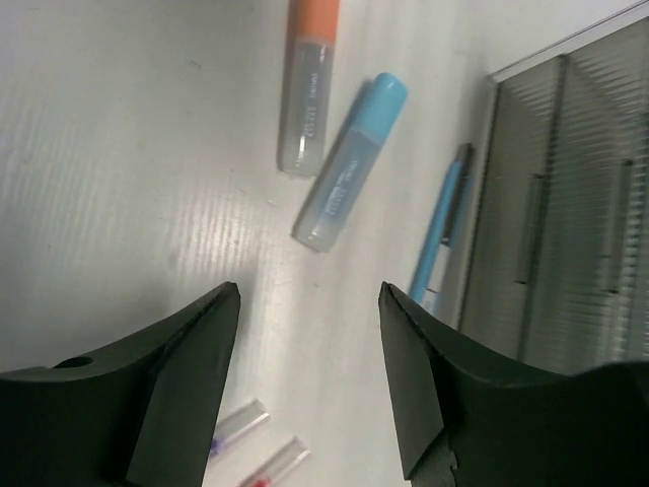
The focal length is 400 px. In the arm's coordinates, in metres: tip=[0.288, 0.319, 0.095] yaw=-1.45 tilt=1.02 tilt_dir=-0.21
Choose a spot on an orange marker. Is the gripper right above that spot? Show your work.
Orange marker: at (302, 144)
Where the gripper would land: (245, 284)
Error right in the image ≈ 0.028 m
Error up in the image ≈ 0.079 m
Image right, in the arm's axes = (cos(yaw), sin(yaw)) = (cos(-1.45), sin(-1.45)) = (0.121, -0.993)
Image up, in the arm's axes = (-sin(yaw), cos(yaw)) = (0.993, 0.121)
Move = error right · image right + error up · image up = 0.028 · (0.121, -0.993) + 0.079 · (0.993, 0.121) = (0.082, -0.018) m
Goal = tip + move = (0.288, 0.319) + (0.082, -0.018) = (0.370, 0.301) m
Distance to move = √(0.082² + (-0.018)²) = 0.084 m
Lined up (within 0.02 m)? 0.084 ≥ 0.02, so no
